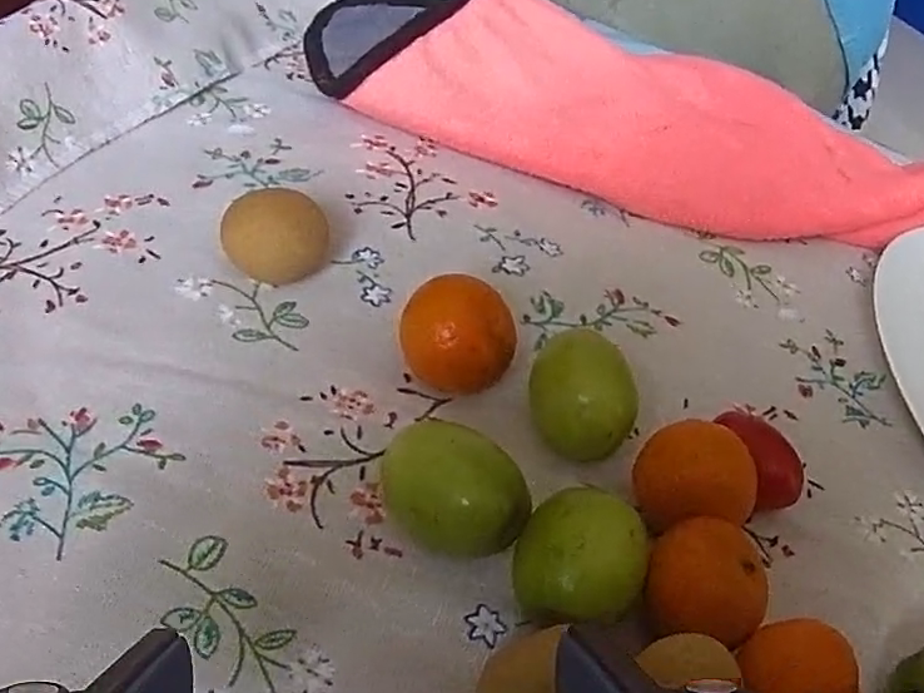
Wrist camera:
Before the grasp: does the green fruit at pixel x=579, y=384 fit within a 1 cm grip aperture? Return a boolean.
False
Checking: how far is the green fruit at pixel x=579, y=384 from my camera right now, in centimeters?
22.9
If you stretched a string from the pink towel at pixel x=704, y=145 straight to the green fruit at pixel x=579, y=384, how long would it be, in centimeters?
14.7
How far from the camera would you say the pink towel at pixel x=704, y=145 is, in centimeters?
32.0
